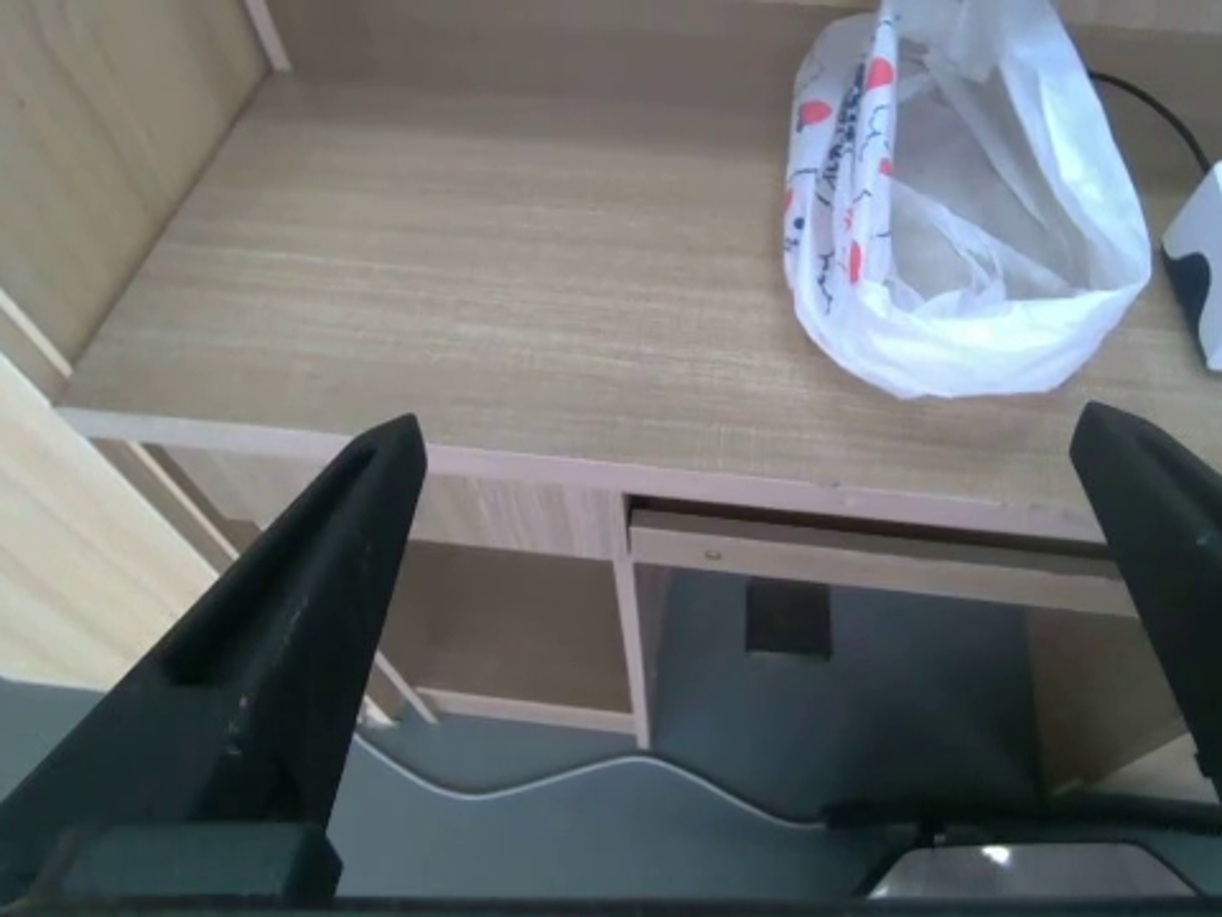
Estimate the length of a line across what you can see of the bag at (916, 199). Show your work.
True span ≈ 18.7 cm
Edge pixels: (785, 199), (1136, 199)
Apparent span = 1136 - 785 = 351 px
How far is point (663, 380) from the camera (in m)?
0.47
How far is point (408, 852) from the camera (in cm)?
100.6
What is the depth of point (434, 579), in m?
1.03
